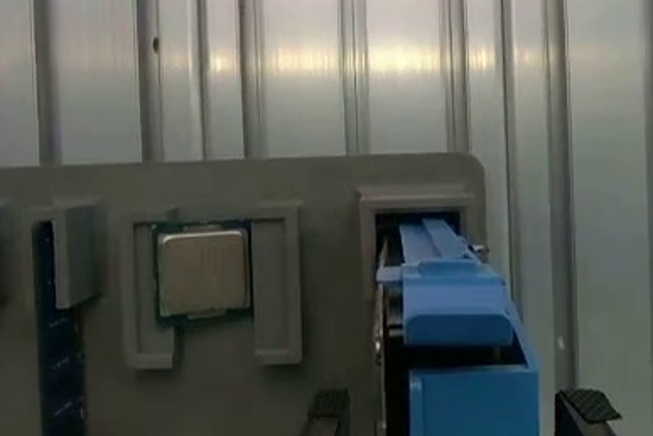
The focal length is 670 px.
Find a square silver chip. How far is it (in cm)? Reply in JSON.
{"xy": [203, 277], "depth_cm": 24.5}
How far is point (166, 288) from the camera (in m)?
0.242
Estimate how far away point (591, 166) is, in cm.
26.9
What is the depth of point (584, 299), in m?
0.269
